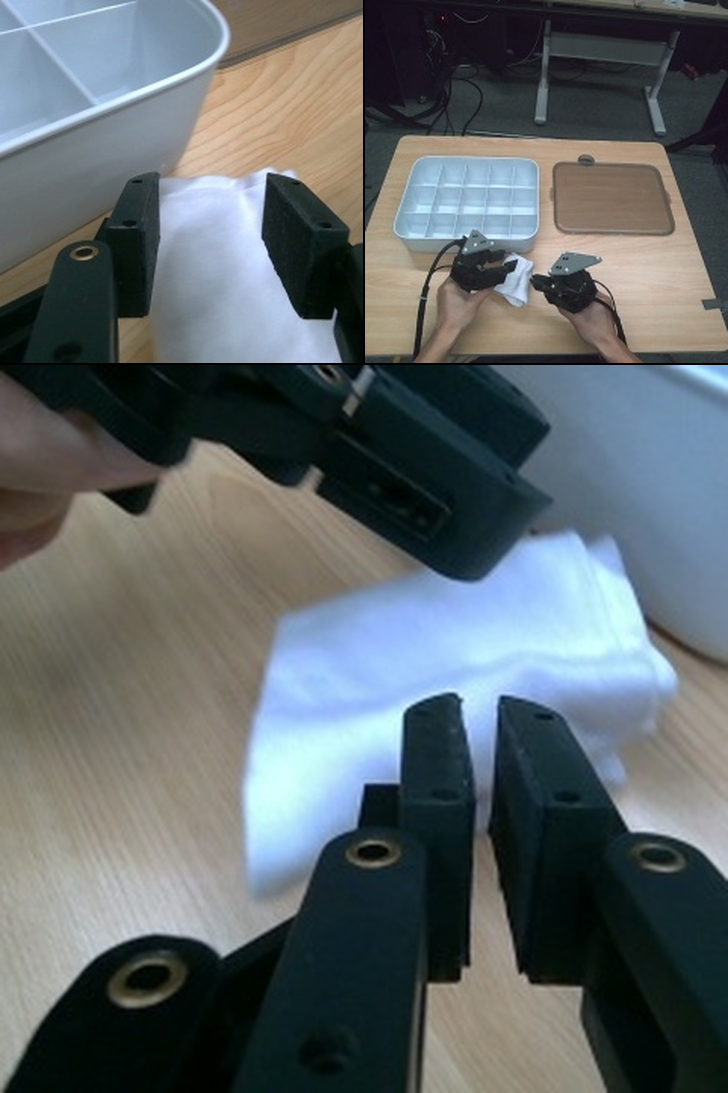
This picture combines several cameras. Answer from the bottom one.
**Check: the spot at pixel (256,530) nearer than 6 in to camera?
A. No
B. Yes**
A.

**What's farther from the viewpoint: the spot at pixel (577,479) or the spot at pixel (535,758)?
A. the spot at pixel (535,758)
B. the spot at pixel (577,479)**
B.

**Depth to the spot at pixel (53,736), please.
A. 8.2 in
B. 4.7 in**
A.

